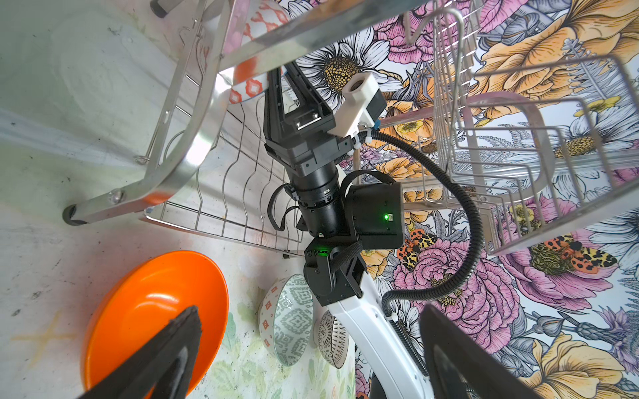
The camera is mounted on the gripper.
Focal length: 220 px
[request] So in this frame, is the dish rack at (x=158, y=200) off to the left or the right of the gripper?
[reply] Left.
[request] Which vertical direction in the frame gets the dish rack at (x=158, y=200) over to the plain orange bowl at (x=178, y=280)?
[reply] Down.
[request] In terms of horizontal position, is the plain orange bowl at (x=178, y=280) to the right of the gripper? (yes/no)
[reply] No.
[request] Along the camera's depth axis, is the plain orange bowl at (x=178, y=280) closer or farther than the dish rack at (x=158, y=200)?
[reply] Farther.
